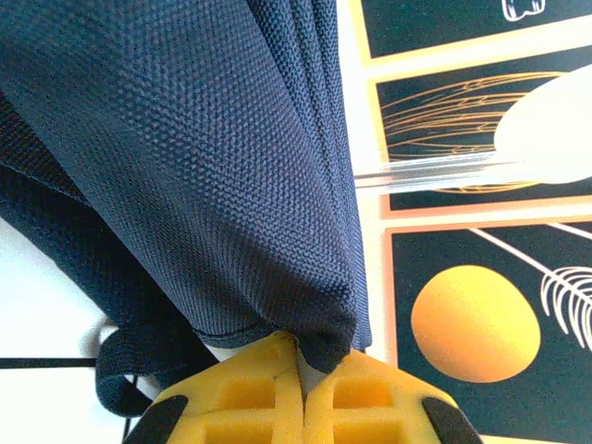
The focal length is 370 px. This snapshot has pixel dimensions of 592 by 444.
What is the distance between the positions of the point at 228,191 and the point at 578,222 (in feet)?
2.22

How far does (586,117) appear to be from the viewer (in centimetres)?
51.3

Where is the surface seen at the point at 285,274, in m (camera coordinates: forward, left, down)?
(0.074, 0.002, 0.010)

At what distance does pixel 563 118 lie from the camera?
1.693 ft

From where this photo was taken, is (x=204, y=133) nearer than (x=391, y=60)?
Yes

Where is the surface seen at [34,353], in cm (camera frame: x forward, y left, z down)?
(14.4, 10.3, 5.1)

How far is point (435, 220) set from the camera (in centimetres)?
63.4

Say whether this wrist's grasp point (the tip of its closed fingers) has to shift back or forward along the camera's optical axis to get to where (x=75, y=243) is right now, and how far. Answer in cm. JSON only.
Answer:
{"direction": "forward", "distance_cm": 2.8}

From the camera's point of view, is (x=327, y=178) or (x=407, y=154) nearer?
(x=327, y=178)

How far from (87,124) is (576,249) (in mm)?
681

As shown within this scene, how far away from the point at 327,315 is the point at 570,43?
0.49 m

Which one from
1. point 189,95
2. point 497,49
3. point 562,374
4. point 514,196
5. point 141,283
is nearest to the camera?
point 189,95

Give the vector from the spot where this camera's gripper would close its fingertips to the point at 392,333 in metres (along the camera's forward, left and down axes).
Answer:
(0.496, -0.158, 0.142)

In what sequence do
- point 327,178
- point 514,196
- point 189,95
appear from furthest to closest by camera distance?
point 514,196, point 327,178, point 189,95

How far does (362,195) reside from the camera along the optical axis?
0.69 meters

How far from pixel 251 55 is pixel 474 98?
507 millimetres

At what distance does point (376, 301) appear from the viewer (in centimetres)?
61.5

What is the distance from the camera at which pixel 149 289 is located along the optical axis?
5.63 inches

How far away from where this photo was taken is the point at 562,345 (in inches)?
20.44

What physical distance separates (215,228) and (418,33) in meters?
0.41

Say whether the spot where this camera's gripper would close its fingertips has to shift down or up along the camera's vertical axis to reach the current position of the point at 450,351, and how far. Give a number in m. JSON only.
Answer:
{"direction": "down", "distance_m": 0.162}

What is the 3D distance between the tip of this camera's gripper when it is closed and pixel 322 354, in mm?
15

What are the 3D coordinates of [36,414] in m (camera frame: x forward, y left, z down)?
(0.143, 0.102, 0.075)

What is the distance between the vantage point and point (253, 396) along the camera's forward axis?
2.86 inches

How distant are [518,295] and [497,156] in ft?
0.75

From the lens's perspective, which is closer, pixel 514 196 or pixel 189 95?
pixel 189 95

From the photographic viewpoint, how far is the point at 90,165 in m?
0.07
